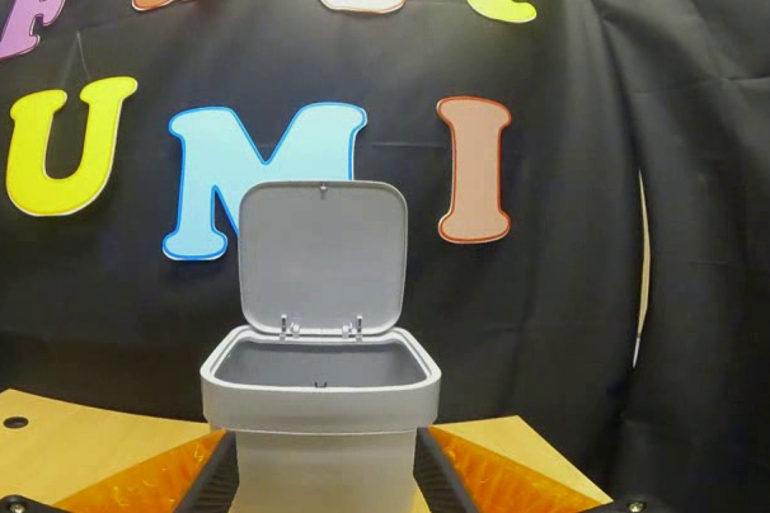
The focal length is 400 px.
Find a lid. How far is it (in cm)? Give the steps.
Location: (318, 227)
Opposite edges: (239, 257), (404, 257)
Size in the image = 404 - 239 = 165 px
True size ~ 19.0 cm
Depth = focal length * true size / size in the image = 400 * 19.0 / 165 = 46.1 cm
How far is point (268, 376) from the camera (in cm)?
47.6
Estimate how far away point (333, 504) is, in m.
0.30
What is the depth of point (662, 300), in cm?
53.6
